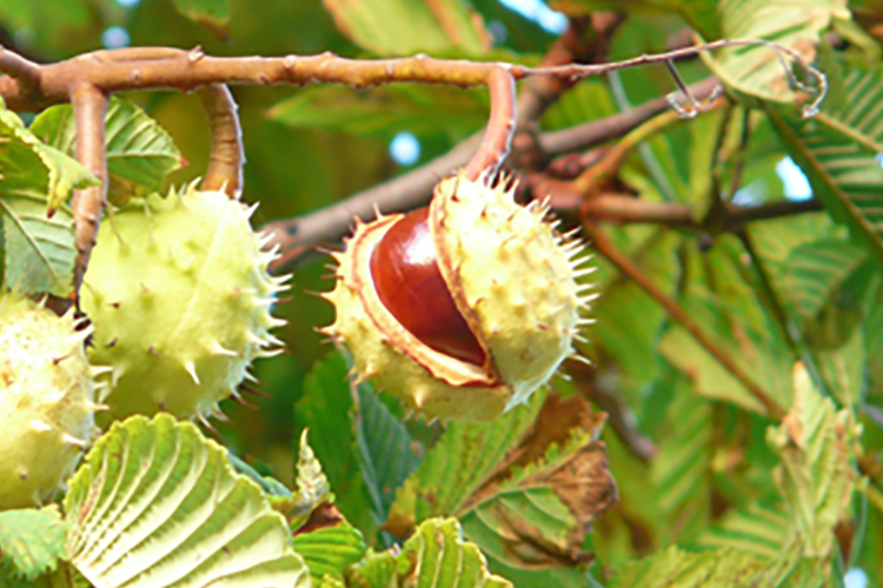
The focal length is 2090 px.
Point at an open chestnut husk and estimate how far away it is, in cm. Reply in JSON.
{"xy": [462, 302], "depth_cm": 47.0}
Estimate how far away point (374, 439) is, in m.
0.573
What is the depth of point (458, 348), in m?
0.477
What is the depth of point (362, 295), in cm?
48.0
